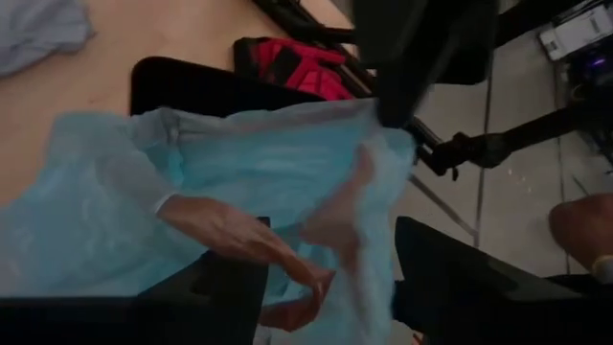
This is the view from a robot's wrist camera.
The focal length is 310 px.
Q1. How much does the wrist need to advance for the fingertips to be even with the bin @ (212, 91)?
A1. 17.5 cm

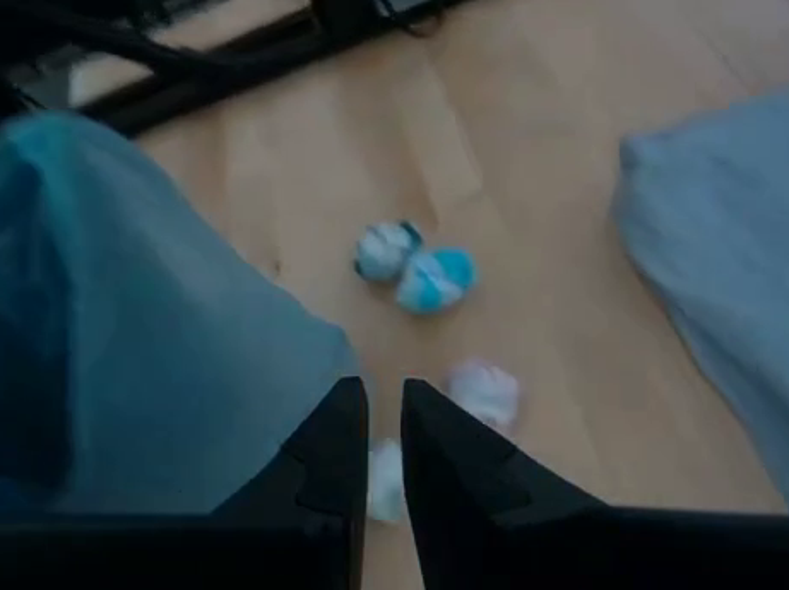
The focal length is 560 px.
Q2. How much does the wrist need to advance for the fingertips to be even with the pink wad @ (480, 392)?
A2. 21.5 cm

